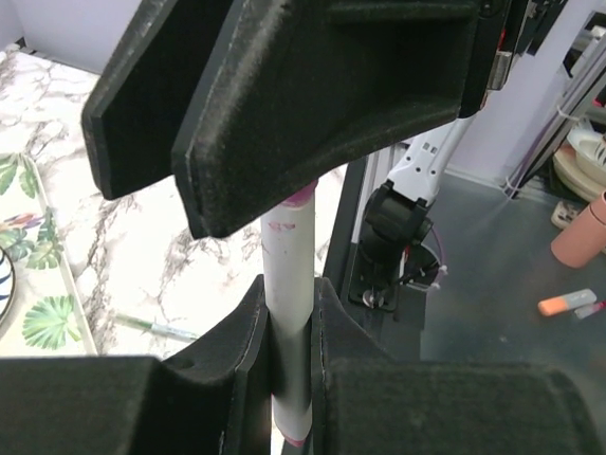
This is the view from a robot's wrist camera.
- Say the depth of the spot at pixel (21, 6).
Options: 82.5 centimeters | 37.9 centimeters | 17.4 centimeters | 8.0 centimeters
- 82.5 centimeters
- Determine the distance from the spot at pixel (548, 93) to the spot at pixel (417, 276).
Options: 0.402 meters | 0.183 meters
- 0.402 meters
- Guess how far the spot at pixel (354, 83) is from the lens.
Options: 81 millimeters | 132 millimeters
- 81 millimeters
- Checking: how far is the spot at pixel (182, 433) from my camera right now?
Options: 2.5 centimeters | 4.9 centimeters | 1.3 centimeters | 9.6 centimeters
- 4.9 centimeters
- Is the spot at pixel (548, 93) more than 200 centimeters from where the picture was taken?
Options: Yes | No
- No
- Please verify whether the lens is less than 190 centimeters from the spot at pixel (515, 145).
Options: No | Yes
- Yes
